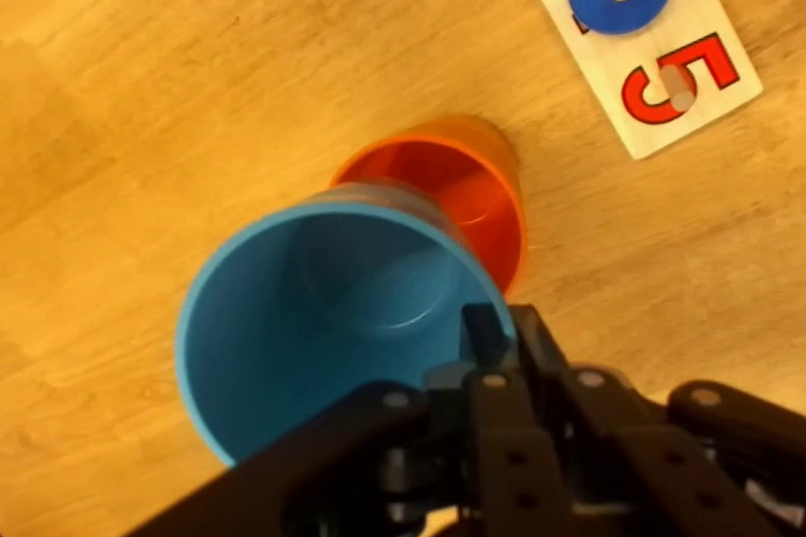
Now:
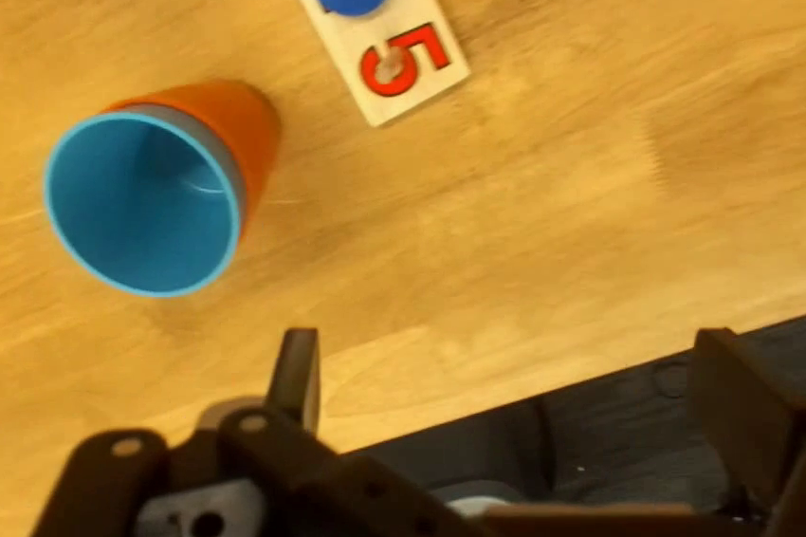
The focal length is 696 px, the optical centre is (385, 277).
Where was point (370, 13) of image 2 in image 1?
[639, 29]
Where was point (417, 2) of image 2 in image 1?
[699, 10]
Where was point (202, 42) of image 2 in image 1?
[433, 77]
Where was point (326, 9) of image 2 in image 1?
[584, 28]
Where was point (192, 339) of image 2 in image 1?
hidden
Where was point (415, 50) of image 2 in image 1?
[694, 68]
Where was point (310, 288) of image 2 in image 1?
hidden
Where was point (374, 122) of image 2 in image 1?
[636, 154]
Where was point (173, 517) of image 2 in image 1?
on the gripper
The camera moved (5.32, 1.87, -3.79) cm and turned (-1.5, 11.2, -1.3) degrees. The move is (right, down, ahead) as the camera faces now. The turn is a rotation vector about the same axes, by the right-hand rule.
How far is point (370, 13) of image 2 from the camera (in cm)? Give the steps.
In image 1: (639, 29)
Lens distortion: small
Without the rotation = (639, 29) rotated by (1.5, -11.2, 1.3) degrees = (500, 25)
Disparity in x = 500 − 370 = 130 px
Pixels from centre = 500 − 385 = 115 px
Depth = (focal length × move right − pixels from centre × move ahead) / disparity = (696 × 5.32 − 115 × (-3.79)) / 130 = (3702.72 − (-435.85)) / 130 = 4138.57 / 130 = 31.8 cm
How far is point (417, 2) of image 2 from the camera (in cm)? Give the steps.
In image 1: (699, 10)
Lens distortion: small
Without the rotation = (699, 10) rotated by (1.5, -11.2, 1.3) degrees = (555, 12)
Disparity in x = 555 − 417 = 138 px
Pixels from centre = 555 − 385 = 170 px
Depth = (focal length × move right − pixels from centre × move ahead) / disparity = (696 × 5.32 − 170 × (-3.79)) / 138 = (3702.72 − (-644.3)) / 138 = 4347.02 / 138 = 31.5 cm
